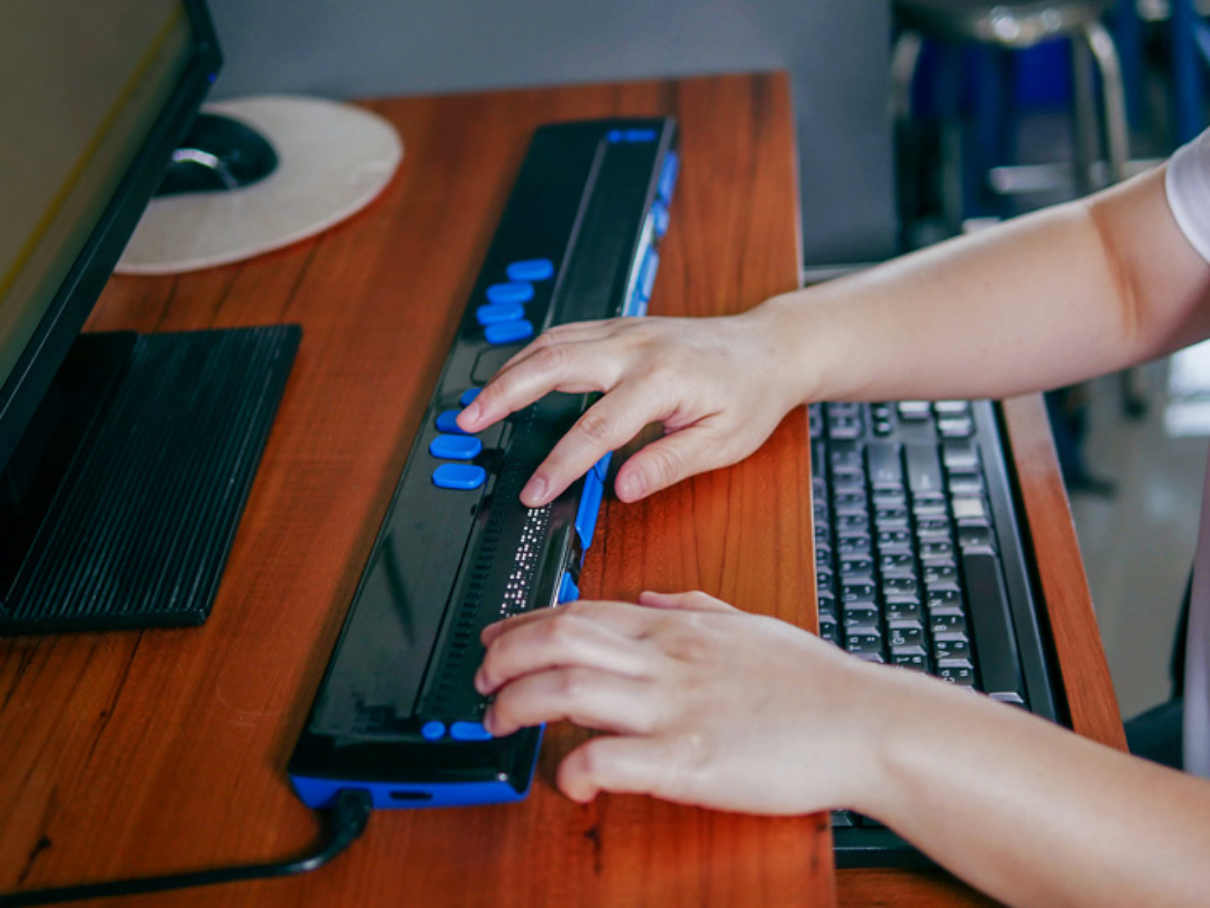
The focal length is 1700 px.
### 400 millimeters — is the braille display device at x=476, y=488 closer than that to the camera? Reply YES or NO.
NO

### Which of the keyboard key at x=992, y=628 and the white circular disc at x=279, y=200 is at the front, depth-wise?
It looks like the keyboard key is nearer.

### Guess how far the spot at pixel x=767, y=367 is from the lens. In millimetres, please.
I'd say 932 millimeters.

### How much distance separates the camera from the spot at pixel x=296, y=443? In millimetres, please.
Approximately 966 millimeters.

